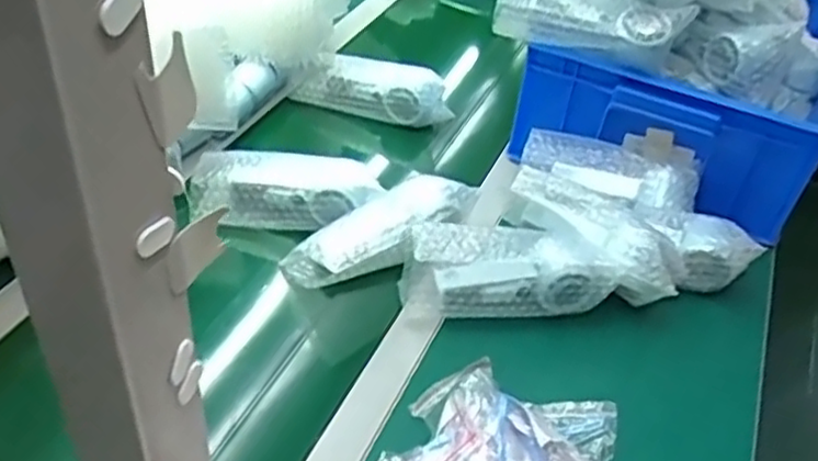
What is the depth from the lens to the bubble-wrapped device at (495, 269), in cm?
75.6
